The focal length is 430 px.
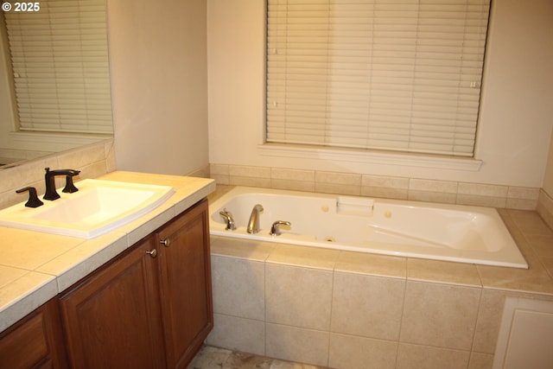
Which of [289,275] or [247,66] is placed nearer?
[289,275]

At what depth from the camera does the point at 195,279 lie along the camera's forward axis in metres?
1.93

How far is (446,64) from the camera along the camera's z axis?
2.85 m

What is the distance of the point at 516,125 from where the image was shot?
2793 millimetres

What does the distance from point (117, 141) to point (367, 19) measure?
1817 mm

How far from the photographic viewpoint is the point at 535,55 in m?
2.67

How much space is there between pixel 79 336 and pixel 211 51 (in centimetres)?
240

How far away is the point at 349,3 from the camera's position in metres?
2.92

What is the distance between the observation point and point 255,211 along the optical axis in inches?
102

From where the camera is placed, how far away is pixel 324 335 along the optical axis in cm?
214

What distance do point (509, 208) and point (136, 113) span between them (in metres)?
2.45

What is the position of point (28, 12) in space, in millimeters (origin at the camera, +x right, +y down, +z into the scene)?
(-929, -643, 1621)

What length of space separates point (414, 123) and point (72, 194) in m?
2.22

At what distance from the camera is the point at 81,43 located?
6.30 ft

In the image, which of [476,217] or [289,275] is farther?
[476,217]

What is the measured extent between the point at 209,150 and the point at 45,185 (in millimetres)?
1713

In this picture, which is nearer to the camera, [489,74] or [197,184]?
[197,184]

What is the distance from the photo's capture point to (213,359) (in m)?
2.23

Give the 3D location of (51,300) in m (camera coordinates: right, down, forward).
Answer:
(-0.58, 0.30, 1.12)

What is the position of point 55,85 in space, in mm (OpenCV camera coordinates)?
(-926, -417, 1818)

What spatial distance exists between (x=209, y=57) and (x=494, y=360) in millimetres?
2586
